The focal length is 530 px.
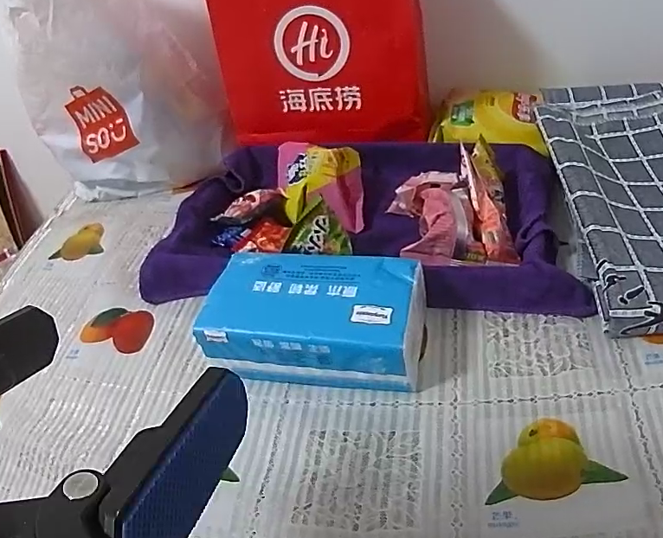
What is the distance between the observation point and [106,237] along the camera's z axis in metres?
0.59

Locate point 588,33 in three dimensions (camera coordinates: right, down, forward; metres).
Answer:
(0.304, -0.291, 0.553)

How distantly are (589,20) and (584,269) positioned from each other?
13.95 inches

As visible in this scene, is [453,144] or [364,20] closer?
[364,20]

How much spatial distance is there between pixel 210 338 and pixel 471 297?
200 millimetres

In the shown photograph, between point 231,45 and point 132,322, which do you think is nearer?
point 132,322

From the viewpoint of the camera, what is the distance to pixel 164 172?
631 millimetres

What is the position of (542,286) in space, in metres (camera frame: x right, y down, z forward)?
(0.159, 0.015, 0.383)

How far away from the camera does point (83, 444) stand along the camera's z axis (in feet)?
1.24

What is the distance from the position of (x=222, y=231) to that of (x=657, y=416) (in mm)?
421

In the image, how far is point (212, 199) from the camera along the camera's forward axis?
1.804 feet

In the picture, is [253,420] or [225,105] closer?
[253,420]

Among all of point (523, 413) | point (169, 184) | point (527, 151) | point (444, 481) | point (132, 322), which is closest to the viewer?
point (444, 481)

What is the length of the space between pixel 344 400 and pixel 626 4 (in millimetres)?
554

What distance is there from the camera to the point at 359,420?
0.36m

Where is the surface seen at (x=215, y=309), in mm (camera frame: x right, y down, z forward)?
(-85, 30, 384)

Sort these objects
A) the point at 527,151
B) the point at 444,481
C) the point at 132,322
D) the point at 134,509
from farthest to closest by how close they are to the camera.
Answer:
the point at 527,151, the point at 132,322, the point at 444,481, the point at 134,509

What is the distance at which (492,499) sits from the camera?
0.29 meters

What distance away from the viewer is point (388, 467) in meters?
0.33

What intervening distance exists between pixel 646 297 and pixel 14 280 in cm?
65.8

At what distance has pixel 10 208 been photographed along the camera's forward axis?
3.007 feet

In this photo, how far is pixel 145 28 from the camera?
54.6 cm

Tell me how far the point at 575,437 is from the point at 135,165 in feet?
1.83
